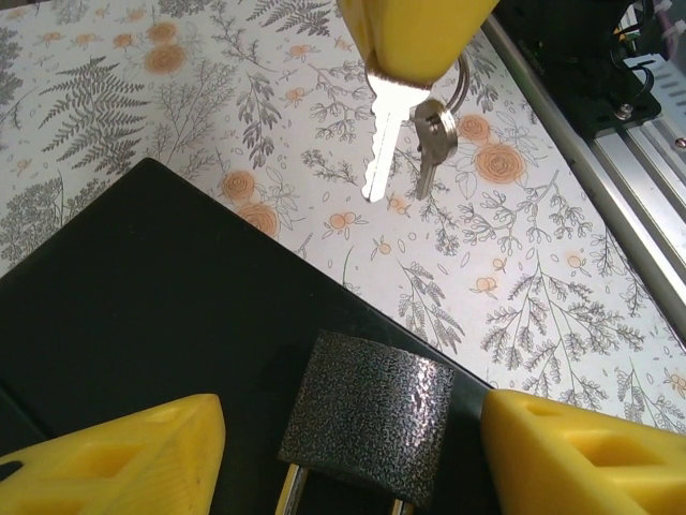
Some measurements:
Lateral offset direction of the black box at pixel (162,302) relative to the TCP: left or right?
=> left
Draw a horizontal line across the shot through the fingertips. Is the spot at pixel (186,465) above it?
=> no
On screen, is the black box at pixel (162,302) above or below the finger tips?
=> above
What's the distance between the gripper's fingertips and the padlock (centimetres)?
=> 1.4
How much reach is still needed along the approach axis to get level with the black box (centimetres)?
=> 3.2
